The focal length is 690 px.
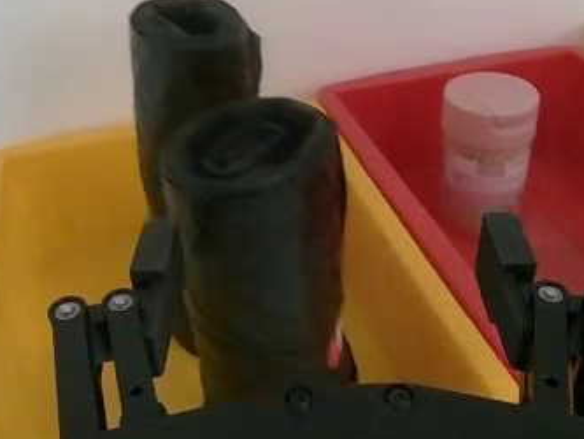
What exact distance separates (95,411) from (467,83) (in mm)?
306

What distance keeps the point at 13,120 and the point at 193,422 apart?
282mm

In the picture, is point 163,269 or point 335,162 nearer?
point 163,269

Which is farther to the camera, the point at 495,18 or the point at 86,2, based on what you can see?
the point at 495,18

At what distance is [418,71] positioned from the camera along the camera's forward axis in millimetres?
433

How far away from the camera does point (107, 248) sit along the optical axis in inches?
15.10

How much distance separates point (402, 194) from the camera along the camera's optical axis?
32.6 centimetres

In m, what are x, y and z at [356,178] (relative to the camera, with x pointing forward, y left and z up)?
(0.339, -0.032, 0.021)

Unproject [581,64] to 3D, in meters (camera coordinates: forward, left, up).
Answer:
(0.446, -0.192, 0.103)

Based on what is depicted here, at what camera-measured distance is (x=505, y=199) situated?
386 mm

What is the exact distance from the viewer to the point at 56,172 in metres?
0.370

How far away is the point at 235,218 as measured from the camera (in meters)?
0.169

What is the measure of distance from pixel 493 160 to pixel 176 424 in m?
0.290

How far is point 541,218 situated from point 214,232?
304 millimetres

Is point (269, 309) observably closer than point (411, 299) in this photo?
Yes

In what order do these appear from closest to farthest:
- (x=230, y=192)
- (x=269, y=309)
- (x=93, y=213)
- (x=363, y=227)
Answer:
(x=230, y=192) → (x=269, y=309) → (x=363, y=227) → (x=93, y=213)

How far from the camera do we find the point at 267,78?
401mm

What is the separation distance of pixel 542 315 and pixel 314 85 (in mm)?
289

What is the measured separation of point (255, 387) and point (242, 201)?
0.069 m

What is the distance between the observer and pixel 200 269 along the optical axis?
0.185 metres

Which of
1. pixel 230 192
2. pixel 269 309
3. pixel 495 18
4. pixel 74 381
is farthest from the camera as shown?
pixel 495 18

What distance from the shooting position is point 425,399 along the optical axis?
0.118 meters

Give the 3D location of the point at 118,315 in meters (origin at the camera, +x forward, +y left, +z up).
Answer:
(0.152, 0.038, -0.021)
